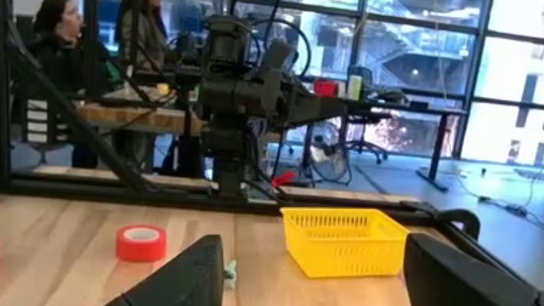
<question>Quick one: depth of point (388, 96)?
Options: 6.90 m | 4.03 m</question>
<answer>4.03 m</answer>
<question>Report the depth value at point (390, 165).
Options: 1.74 m | 4.39 m | 2.76 m</question>
<answer>4.39 m</answer>
<question>Next, the distance between point (493, 239) and point (368, 265).
Options: 1.38 m | 0.64 m | 2.99 m | 6.45 m</question>
<answer>2.99 m</answer>
<question>Please give distance of point (438, 147) from point (390, 165).
Options: 0.14 m | 0.07 m | 0.46 m | 0.25 m</question>
<answer>0.46 m</answer>
<question>How far is point (388, 96) located from point (527, 116)?
Options: 1.48 m | 0.69 m | 0.15 m | 0.32 m</question>
<answer>1.48 m</answer>
